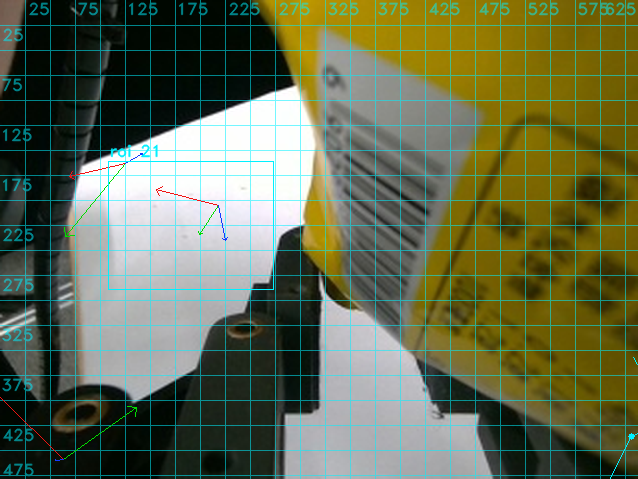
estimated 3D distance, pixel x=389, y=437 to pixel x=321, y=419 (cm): 3.0
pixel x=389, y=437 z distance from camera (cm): 18.0
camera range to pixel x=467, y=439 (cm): 17.4
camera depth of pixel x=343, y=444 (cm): 18.2
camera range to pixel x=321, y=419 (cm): 19.0
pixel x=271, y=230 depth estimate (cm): 27.1
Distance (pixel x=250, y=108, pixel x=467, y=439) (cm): 29.7
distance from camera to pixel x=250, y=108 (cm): 36.7
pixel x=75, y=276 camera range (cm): 28.0
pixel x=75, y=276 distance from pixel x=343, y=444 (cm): 20.3
